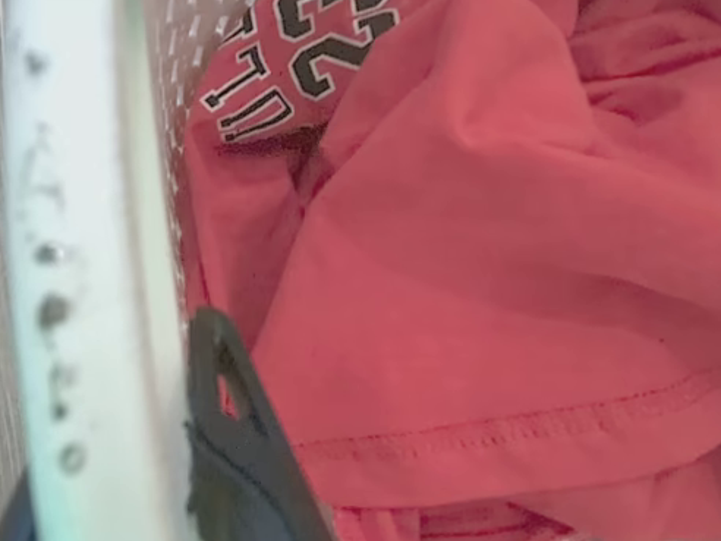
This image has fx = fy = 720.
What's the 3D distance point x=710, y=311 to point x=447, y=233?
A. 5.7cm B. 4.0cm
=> A
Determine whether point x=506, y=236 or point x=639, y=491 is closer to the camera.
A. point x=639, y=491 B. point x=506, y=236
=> B
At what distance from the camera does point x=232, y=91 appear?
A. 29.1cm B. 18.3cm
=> B
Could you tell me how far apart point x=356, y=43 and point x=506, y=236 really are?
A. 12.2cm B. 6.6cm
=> B
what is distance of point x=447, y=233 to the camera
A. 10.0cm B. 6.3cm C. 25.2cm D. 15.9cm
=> D
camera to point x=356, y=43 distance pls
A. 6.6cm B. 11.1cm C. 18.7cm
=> C
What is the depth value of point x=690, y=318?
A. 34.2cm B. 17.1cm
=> B
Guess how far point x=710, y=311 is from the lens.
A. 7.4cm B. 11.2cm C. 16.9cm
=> C
